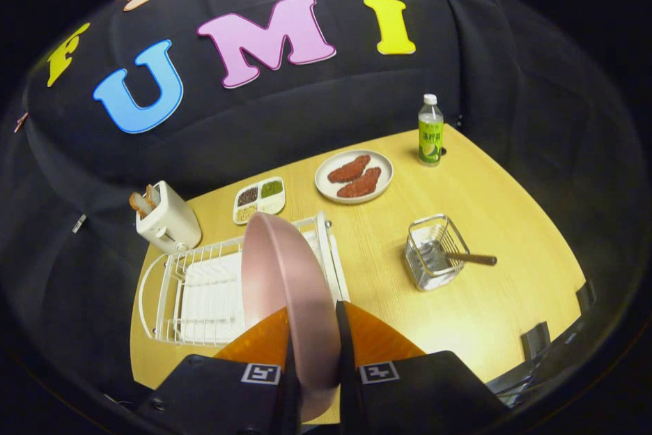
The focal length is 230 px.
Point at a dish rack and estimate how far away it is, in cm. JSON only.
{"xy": [202, 272], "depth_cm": 46.9}
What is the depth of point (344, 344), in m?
0.090
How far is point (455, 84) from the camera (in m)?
0.637
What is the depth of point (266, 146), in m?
0.703
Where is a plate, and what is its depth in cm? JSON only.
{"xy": [345, 157], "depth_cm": 61.7}
